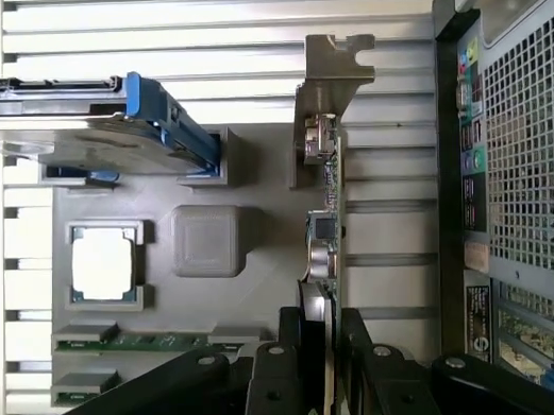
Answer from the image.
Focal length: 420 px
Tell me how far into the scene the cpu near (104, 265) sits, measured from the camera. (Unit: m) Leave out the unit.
0.301
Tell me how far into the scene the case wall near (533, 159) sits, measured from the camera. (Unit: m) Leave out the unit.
0.196
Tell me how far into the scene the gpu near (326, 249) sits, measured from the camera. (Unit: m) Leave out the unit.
0.150
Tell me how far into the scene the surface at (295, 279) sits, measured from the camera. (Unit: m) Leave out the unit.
0.306
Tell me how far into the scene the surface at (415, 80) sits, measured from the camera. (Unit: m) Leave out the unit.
0.309
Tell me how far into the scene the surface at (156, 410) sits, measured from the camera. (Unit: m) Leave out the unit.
0.087
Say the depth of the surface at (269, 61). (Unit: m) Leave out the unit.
0.317
